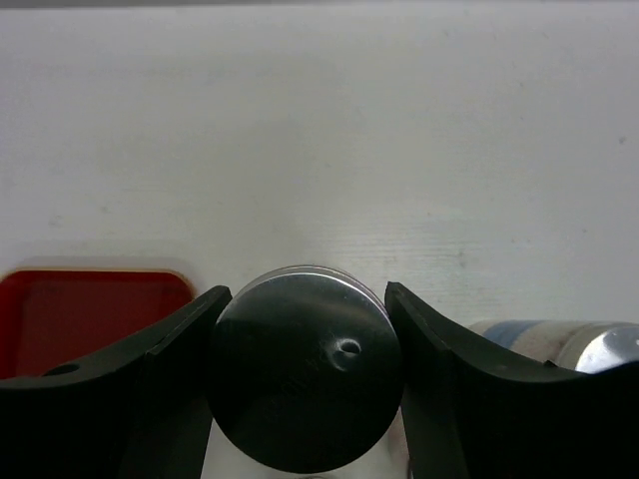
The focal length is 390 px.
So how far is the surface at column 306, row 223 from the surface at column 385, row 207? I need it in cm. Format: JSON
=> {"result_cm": 6.8}
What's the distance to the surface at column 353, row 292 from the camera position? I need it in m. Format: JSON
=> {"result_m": 0.109}
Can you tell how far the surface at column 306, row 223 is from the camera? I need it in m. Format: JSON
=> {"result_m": 0.325}
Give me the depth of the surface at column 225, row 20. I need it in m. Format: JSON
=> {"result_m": 0.365}
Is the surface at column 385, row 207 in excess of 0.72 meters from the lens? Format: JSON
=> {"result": false}
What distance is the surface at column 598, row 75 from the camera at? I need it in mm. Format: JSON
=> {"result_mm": 347}
